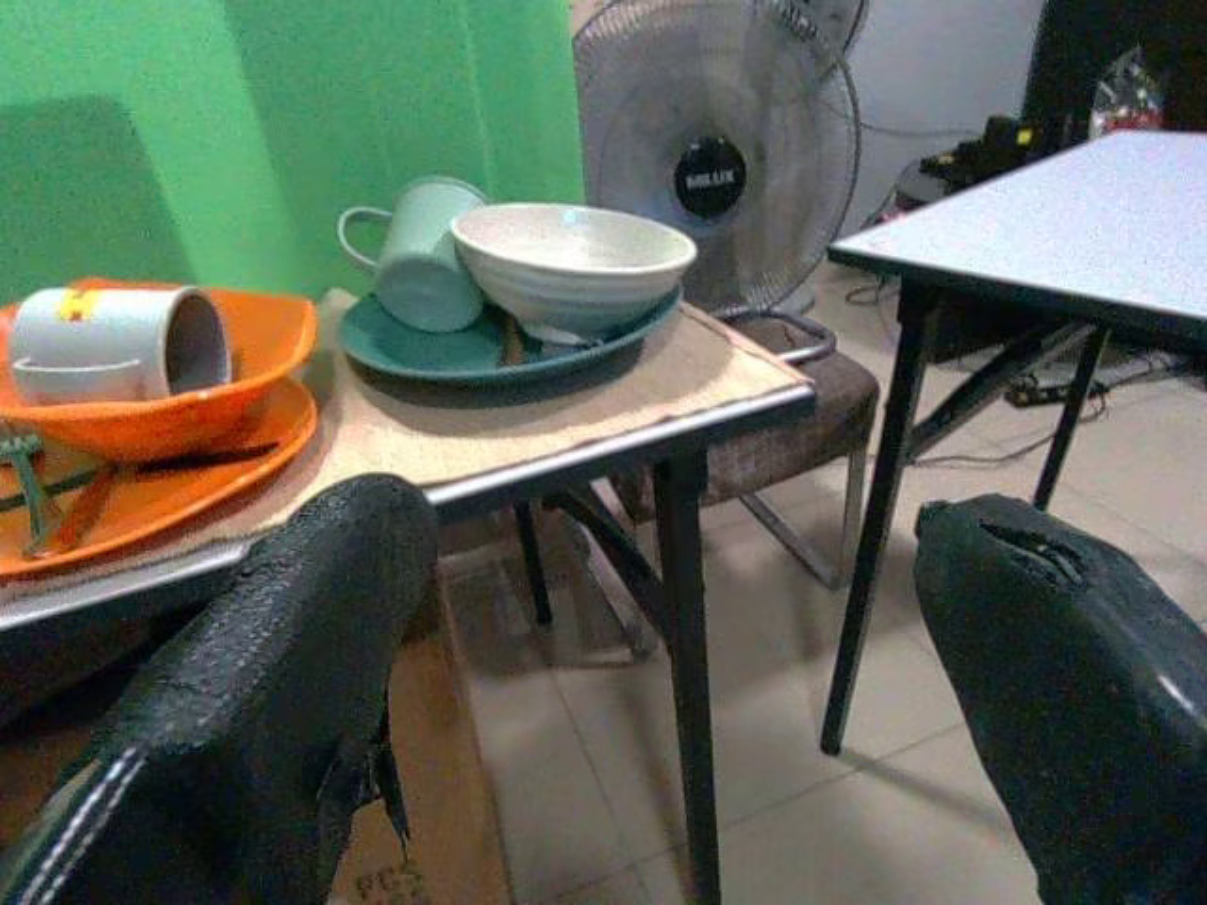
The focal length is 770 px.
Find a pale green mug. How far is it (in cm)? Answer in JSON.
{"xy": [419, 255], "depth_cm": 45.5}
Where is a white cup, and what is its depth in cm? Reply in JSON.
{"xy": [117, 340], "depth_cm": 35.6}
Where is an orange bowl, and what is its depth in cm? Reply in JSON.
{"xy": [170, 406], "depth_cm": 33.0}
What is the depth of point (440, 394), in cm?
43.7
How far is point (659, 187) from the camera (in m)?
0.876
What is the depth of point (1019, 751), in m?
0.077
